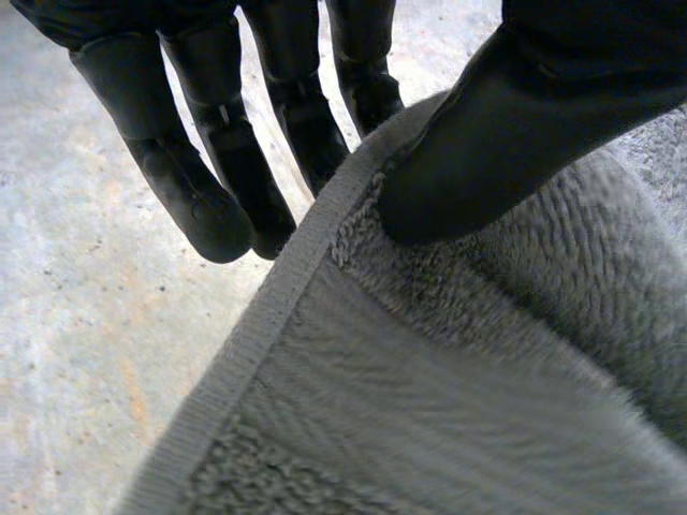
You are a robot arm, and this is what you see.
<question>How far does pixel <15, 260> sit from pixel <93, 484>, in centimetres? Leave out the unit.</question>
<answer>37.5</answer>
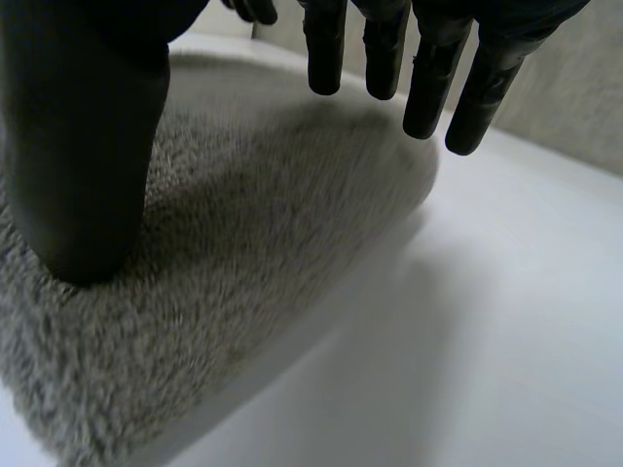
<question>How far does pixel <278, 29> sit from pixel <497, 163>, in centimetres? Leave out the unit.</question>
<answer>59.1</answer>
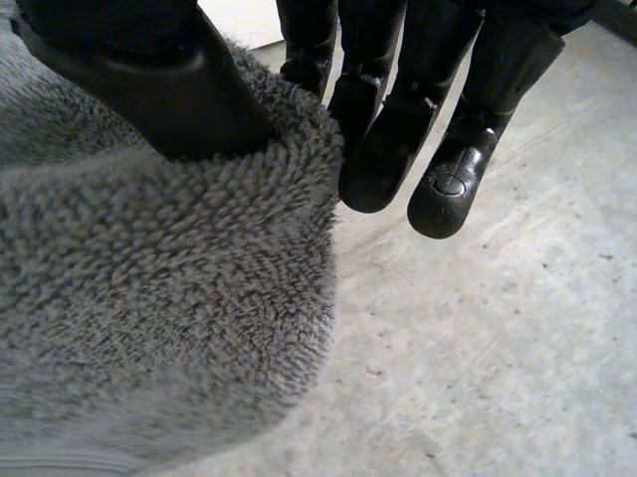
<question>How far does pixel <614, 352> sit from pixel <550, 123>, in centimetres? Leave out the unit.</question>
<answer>53.9</answer>
